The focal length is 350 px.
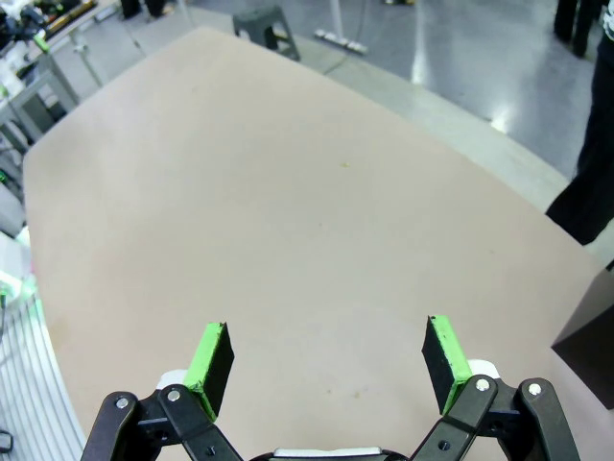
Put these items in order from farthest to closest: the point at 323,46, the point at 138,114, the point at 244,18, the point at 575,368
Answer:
the point at 323,46 → the point at 244,18 → the point at 138,114 → the point at 575,368

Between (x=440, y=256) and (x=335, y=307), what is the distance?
127 mm

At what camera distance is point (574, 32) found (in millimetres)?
1798

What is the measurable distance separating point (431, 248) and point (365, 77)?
1902 millimetres

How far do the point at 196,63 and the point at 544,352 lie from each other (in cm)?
80.5

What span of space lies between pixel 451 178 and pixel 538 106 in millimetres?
1812

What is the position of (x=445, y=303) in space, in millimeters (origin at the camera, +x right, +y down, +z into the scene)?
(141, 66, 335)

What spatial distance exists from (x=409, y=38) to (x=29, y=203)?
2.48 meters

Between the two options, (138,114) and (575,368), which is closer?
(575,368)

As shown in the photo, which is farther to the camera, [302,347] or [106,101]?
[106,101]

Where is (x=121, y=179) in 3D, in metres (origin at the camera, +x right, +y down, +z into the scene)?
(-0.311, -0.100, 0.525)

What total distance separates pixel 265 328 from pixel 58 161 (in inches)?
24.28

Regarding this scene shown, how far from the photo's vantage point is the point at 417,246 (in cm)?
37.3

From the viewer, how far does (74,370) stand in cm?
36.3

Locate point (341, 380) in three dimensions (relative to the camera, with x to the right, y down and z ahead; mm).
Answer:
(32, 136, 316)

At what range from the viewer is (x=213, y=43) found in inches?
28.46

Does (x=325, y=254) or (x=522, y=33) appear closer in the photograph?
(x=325, y=254)

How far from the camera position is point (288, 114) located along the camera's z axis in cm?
52.4

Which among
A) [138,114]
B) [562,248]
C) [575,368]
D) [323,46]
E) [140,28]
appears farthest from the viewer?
[140,28]

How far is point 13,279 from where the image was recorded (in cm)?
60.1

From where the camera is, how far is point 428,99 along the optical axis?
1778mm

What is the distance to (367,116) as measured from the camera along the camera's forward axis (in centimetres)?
49.3

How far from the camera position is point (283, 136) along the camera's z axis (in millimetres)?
500
